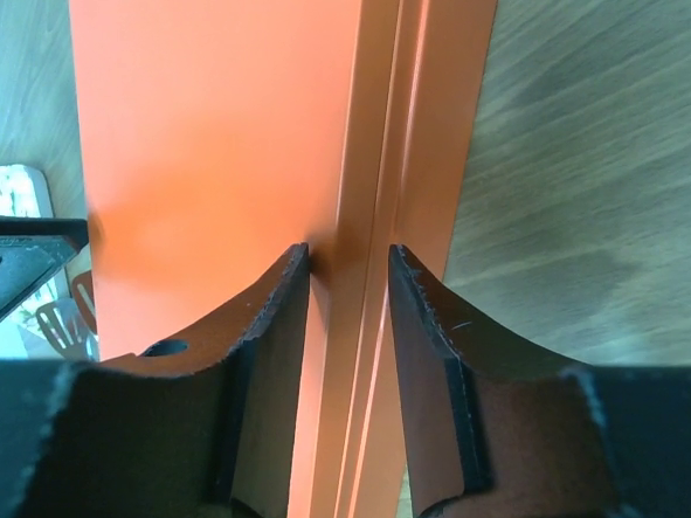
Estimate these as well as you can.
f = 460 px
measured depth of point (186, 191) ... 0.202 meters
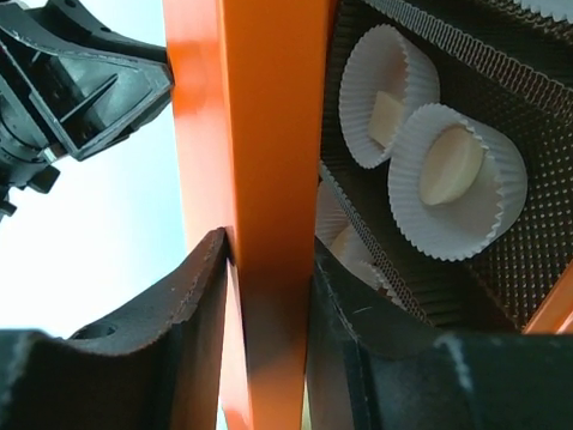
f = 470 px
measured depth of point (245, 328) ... 0.121 meters
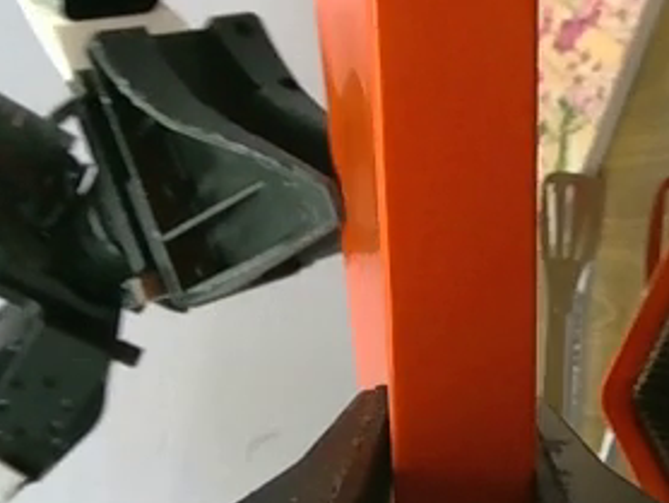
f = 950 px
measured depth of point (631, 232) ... 0.519 meters
